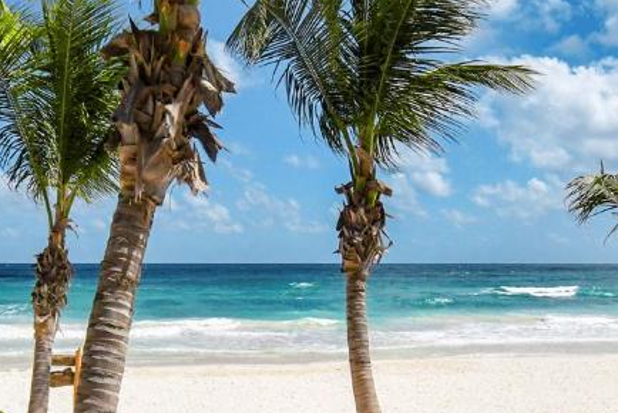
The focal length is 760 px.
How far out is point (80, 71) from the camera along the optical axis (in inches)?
325

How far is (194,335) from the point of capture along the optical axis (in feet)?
105

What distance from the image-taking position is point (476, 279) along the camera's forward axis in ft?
260

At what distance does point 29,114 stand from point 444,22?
4.67 m

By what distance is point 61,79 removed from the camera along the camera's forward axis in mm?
8141

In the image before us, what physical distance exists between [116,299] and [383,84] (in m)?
5.20

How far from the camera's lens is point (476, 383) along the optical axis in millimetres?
18971

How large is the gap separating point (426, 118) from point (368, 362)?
288cm

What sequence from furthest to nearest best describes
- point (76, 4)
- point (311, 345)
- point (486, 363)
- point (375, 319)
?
point (375, 319), point (311, 345), point (486, 363), point (76, 4)

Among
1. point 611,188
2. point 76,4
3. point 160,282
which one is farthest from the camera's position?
point 160,282

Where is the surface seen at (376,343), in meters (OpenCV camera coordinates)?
(2.54, 5.47, 30.97)

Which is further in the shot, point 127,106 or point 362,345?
point 362,345

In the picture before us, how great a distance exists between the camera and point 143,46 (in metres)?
4.30

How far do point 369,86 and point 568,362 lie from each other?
17.8 m

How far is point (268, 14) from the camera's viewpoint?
8.60m

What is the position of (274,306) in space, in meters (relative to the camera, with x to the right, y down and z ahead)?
(-2.34, 6.43, 48.85)

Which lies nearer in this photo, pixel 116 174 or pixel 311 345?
pixel 116 174

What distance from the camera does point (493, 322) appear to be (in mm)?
40103

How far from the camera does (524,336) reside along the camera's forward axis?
33.2 meters

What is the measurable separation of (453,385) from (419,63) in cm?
1172

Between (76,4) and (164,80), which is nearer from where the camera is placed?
(164,80)

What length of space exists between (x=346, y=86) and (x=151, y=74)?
15.0 ft

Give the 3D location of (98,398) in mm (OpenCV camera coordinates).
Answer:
(-1145, 1049, 3994)
